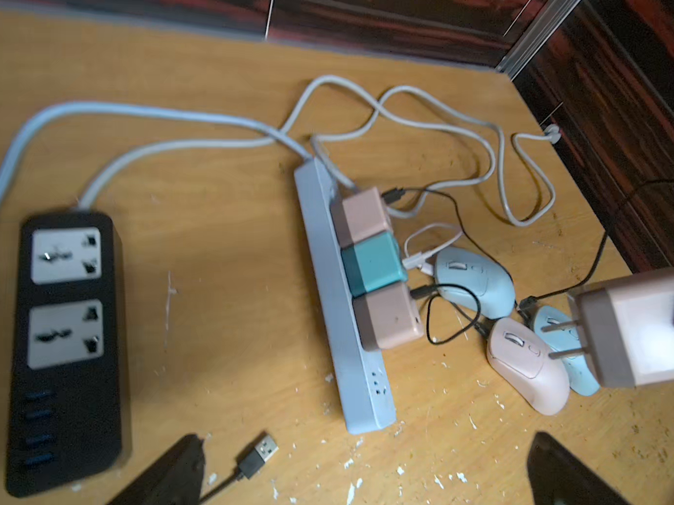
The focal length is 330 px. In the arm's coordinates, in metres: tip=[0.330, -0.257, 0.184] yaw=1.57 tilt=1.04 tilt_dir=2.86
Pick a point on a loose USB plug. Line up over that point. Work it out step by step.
Loose USB plug: at (259, 452)
Going straight down, the gripper lands at: (258, 454)
Error right in the image ≈ 0.000 m
Error up in the image ≈ 0.001 m
Image right, in the arm's axes = (cos(yaw), sin(yaw)) = (cos(1.57), sin(1.57)) = (0.001, 1.000)
Image up, in the arm's axes = (-sin(yaw), cos(yaw)) = (-1.000, 0.001)
Move = error right · image right + error up · image up = 0.000 · (0.001, 1.000) + 0.001 · (-1.000, 0.001) = (-0.001, 0.000) m
Target = tip + move = (0.330, -0.257) + (-0.001, 0.000) = (0.329, -0.257) m
Length of the move = √((-0.001)² + 0.000²) = 0.001 m
Lined up to begin with (within 0.02 m)? 0.001 < 0.02, so yes
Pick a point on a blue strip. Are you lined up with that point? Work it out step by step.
Blue strip: at (364, 397)
Going straight down, the gripper lands at: (258, 454)
Error right in the image ≈ 0.063 m
Error up in the image ≈ 0.033 m
Image right, in the arm's axes = (cos(yaw), sin(yaw)) = (cos(1.57), sin(1.57)) = (0.001, 1.000)
Image up, in the arm's axes = (-sin(yaw), cos(yaw)) = (-1.000, 0.001)
Move = error right · image right + error up · image up = 0.063 · (0.001, 1.000) + 0.033 · (-1.000, 0.001) = (-0.033, 0.063) m
Target = tip + move = (0.330, -0.257) + (-0.033, 0.063) = (0.297, -0.194) m
Length of the move = √((-0.033)² + 0.063²) = 0.071 m
Lined up (within 0.02 m)? 0.071 ≥ 0.02, so no
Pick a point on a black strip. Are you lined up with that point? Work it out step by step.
Black strip: at (67, 347)
Going straight down, the gripper lands at: (258, 454)
Error right in the image ≈ -0.121 m
Error up in the image ≈ 0.052 m
Image right, in the arm's axes = (cos(yaw), sin(yaw)) = (cos(1.57), sin(1.57)) = (0.001, 1.000)
Image up, in the arm's axes = (-sin(yaw), cos(yaw)) = (-1.000, 0.001)
Move = error right · image right + error up · image up = -0.121 · (0.001, 1.000) + 0.052 · (-1.000, 0.001) = (-0.052, -0.121) m
Target = tip + move = (0.330, -0.257) + (-0.052, -0.121) = (0.278, -0.378) m
Length of the move = √((-0.052)² + (-0.121)²) = 0.132 m
Lined up (within 0.02 m)? 0.132 ≥ 0.02, so no
